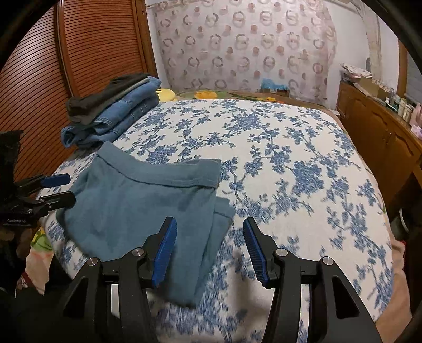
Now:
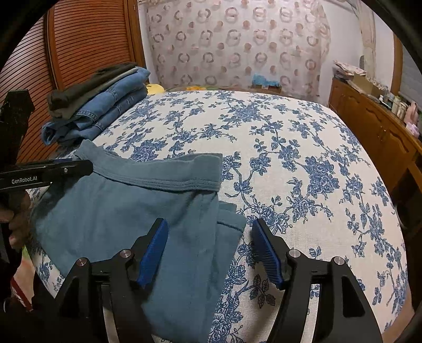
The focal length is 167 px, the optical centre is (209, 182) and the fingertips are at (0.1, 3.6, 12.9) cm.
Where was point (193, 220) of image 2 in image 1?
[195, 208]
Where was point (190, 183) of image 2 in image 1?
[194, 181]
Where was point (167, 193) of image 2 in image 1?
[175, 188]
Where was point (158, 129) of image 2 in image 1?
[170, 137]
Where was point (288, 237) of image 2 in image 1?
[270, 227]
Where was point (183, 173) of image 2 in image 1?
[189, 173]
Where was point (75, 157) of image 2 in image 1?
[98, 159]
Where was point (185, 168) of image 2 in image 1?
[191, 170]
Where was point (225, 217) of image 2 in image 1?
[220, 209]
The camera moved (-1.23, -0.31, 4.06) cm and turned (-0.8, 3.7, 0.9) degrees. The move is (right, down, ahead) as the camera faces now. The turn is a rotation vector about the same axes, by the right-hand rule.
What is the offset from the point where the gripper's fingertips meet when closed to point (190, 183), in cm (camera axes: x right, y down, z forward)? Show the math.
Match in image 1: (194, 181)
Lens distortion: small
Corrected for the turn = (194, 181) rotated by (0.8, -3.7, -0.9) degrees = (183, 179)
Parallax in x = 183 - 190 = -7 px, too small to triangulate
Depth ≈ 14.6 cm
Right of the camera = (x - centre x) · depth / focal length = (190 - 209) · 14.6 / 167 = -1.7 cm
Down from the camera = (y - centre y) · depth / focal length = (183 - 182) · 14.6 / 167 = 0.1 cm
From the fingertips = (right, down, depth) - fingertips = (-1.7, 0.1, 14.6) - (0.1, 3.6, 12.9) = (-1.8, -3.5, 1.7) cm
Would closing now pinch that exact spot? no
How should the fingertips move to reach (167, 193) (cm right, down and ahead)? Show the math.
Match in image 1: (175, 188)
Lens distortion: small
Corrected for the turn = (175, 188) rotated by (0.8, -3.7, -0.9) degrees = (164, 186)
Parallax in y = 186 - 193 = -7 px, too small to triangulate
Depth ≈ 14.4 cm
Right of the camera = (x - centre x) · depth / focal length = (167 - 209) · 14.4 / 167 = -3.6 cm
Down from the camera = (y - centre y) · depth / focal length = (193 - 182) · 14.4 / 167 = 0.9 cm
From the fingertips = (right, down, depth) - fingertips = (-3.6, 0.9, 14.4) - (0.1, 3.6, 12.9) = (-3.7, -2.7, 1.5) cm
Would closing now pinch that exact spot? no
